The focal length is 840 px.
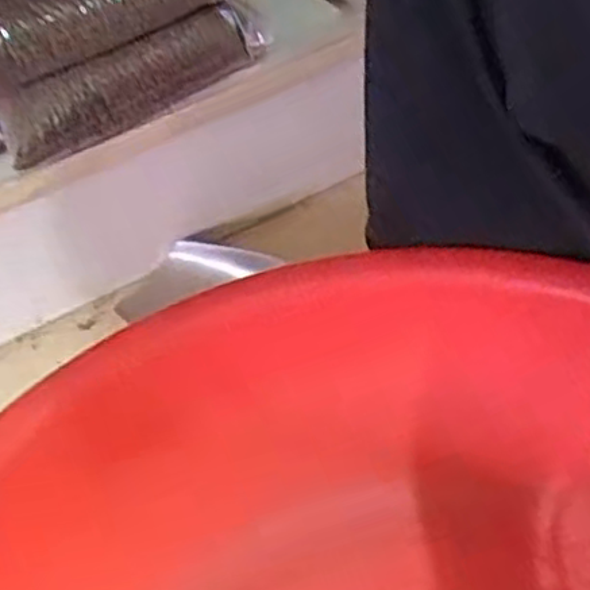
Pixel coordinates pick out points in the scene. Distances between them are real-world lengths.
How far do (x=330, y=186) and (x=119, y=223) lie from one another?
19.7cm

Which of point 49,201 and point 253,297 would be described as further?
point 49,201

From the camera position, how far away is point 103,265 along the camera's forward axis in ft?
2.299

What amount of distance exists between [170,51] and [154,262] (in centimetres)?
18.7

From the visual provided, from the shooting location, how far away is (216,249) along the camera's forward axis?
2.292 feet

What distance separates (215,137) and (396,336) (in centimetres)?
26.7

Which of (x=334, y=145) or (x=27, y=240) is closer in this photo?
(x=27, y=240)

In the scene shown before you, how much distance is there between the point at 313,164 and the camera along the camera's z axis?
0.742 meters

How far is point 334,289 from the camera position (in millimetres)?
460

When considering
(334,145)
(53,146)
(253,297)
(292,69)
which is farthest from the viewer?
(334,145)

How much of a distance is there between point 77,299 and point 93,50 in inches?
8.27

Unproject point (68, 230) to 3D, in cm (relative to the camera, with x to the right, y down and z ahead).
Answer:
(-17.6, -5.0, 66.1)

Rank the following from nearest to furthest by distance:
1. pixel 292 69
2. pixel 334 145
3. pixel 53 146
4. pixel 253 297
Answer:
1. pixel 253 297
2. pixel 53 146
3. pixel 292 69
4. pixel 334 145

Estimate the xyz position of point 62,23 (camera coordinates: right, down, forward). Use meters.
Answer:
(-0.158, -0.185, 0.582)

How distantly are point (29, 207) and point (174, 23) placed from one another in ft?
0.563

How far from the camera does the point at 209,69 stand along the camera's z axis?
2.080 ft

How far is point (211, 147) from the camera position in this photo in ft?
2.238

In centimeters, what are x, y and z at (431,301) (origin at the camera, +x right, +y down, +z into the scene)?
(7.8, 0.4, 47.9)

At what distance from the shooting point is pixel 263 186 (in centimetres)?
73.7

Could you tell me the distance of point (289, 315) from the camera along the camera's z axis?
0.459 meters

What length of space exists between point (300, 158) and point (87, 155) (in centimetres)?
19.6

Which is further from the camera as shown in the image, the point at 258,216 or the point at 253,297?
the point at 258,216

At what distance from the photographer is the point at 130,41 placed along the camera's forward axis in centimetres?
60.6
